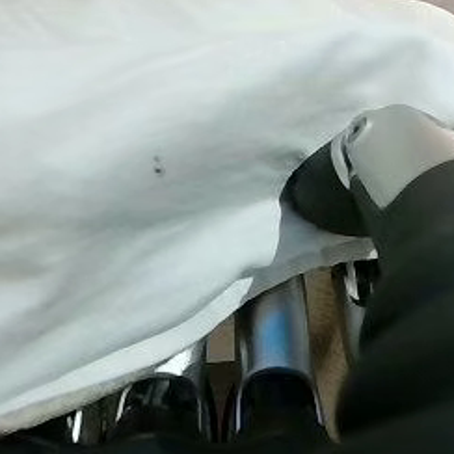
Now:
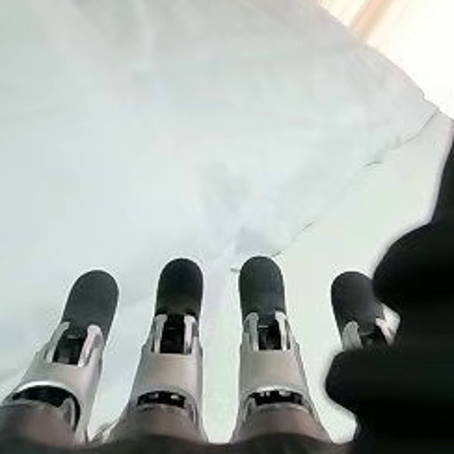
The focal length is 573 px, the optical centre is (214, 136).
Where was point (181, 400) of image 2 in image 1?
on the gripper
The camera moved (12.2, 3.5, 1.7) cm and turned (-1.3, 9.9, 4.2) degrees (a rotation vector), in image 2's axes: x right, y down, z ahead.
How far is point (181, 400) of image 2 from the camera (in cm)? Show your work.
Match in image 1: it moves with the camera, so can't triangulate
Depth ≈ 9.0 cm
